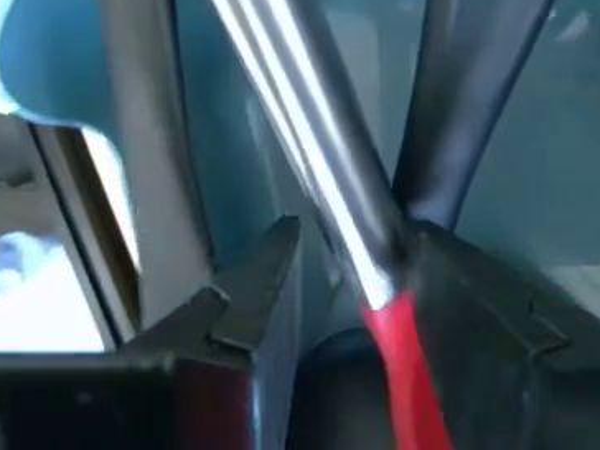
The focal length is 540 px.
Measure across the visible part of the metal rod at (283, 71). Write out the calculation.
Real span ≈ 1.5 cm
Opposite edges: (254, 86), (336, 45)
Span in pixels = sqrt((336 - 254)^2 + (86 - 45)^2) = 92 px
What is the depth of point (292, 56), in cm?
8.8
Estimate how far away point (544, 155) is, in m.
0.147
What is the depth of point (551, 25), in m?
0.142
